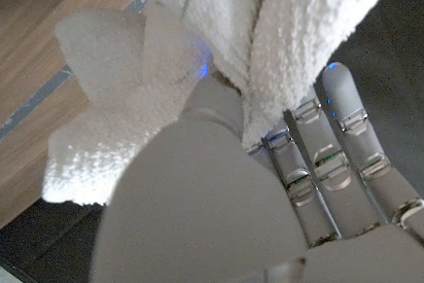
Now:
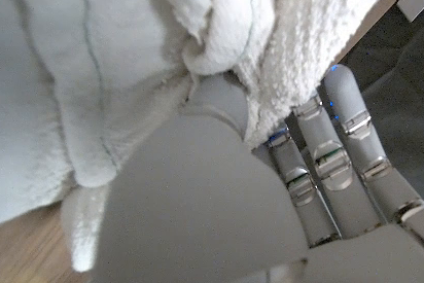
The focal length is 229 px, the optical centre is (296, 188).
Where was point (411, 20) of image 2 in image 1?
out of view
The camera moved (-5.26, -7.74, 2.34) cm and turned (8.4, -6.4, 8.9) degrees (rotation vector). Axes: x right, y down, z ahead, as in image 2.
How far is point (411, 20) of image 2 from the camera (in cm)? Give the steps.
Match in image 1: out of view, so can't triangulate
Estimated depth ~ 49.1 cm
